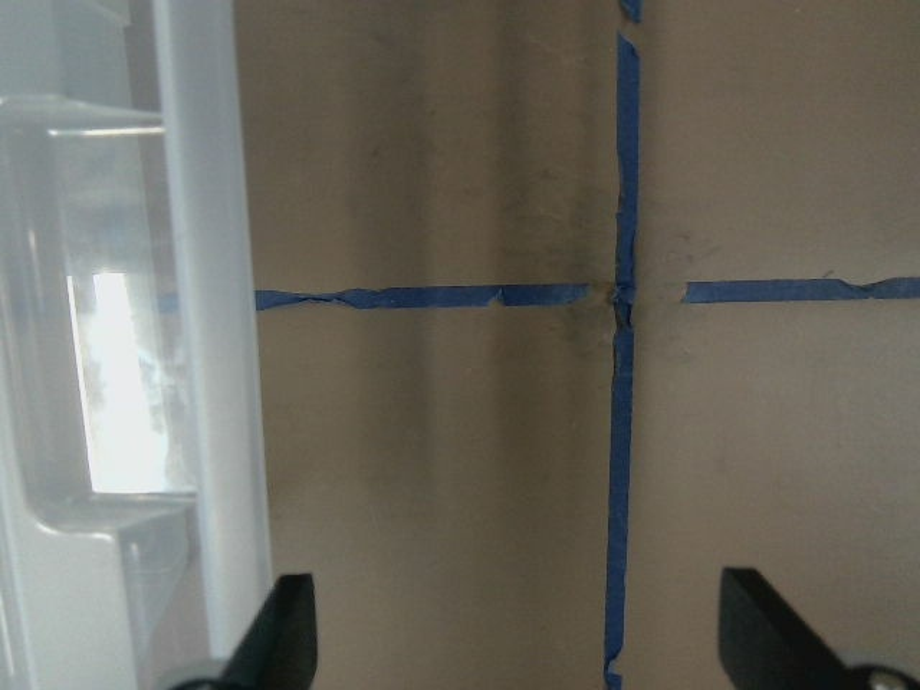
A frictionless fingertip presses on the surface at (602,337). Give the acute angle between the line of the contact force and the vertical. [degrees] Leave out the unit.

0

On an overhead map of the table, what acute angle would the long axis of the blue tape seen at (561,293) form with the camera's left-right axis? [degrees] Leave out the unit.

1

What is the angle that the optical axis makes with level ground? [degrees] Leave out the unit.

78

